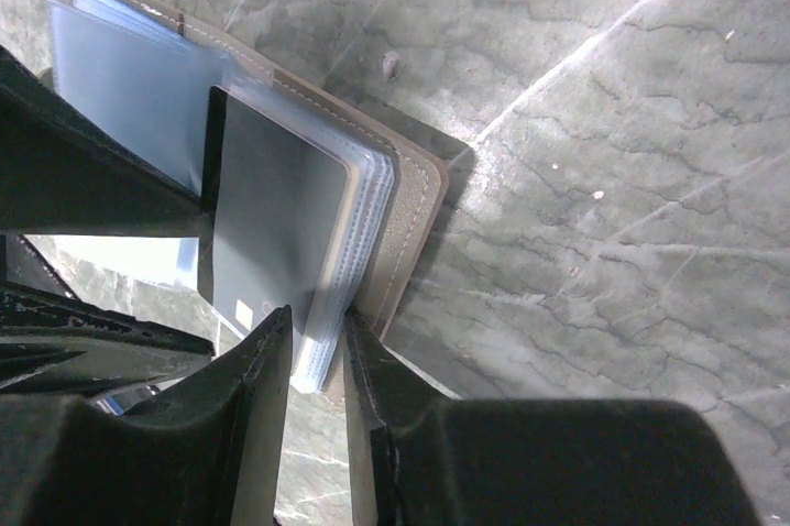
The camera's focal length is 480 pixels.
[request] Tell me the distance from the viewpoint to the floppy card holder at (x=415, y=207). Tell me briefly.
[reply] Depth: 12.1 cm.
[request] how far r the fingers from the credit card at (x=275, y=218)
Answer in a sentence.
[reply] I'd put it at 3.4 cm.
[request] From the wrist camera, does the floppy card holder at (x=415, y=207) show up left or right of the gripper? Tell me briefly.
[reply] Right, no doubt.
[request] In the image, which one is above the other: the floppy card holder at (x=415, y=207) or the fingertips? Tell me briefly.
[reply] The floppy card holder at (x=415, y=207) appears above the fingertips in the image.
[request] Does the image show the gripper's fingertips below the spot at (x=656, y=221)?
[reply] Yes.
